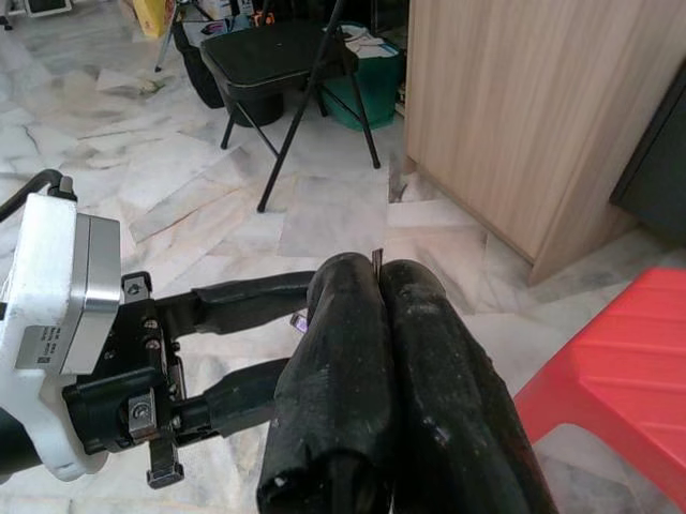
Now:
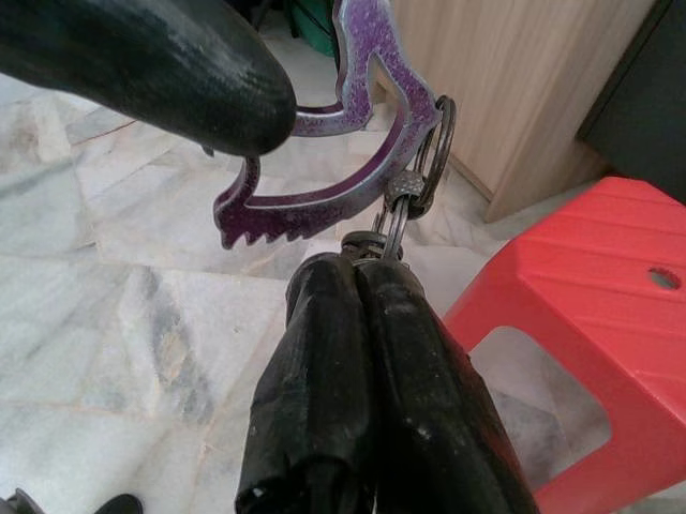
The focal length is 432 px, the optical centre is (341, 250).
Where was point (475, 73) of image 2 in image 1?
[504, 152]
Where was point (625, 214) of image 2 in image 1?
[672, 307]
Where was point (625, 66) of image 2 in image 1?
[649, 139]
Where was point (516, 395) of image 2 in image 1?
[583, 466]
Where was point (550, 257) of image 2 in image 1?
[605, 360]
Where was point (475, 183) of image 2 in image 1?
[514, 249]
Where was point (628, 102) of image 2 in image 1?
[657, 170]
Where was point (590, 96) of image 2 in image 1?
[618, 167]
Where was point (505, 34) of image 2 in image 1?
[530, 121]
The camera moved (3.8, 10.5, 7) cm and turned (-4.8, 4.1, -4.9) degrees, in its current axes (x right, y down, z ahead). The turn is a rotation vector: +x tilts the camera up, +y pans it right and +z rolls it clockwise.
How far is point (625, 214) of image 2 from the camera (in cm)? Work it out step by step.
Same point in image 1: (672, 307)
Lens distortion: small
With the camera's turn undone = (672, 307) rotated by (4.8, -4.1, 4.9) degrees = (618, 294)
Shift in y = 294 - 214 = 80 px
Pixels from centre = 294 - 250 = 44 px
Depth = (focal length * move down - pixels from centre * move ahead) / shift = (432 * 10.5 - 44 * 7) / 80 = (4536 - 308) / 80 = 4228 / 80 = 52.9 cm
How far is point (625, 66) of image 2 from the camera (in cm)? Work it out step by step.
Same point in image 1: (649, 139)
Lens distortion: small
With the camera's turn undone = (649, 139) rotated by (4.8, -4.1, 4.9) degrees = (620, 131)
Shift in y = 131 - 66 = 65 px
Pixels from centre = 131 - 250 = -119 px
Depth = (focal length * move down - pixels from centre * move ahead) / shift = (432 * 10.5 - (-119) * 7) / 65 = (4536 - (-833)) / 65 = 5369 / 65 = 82.6 cm
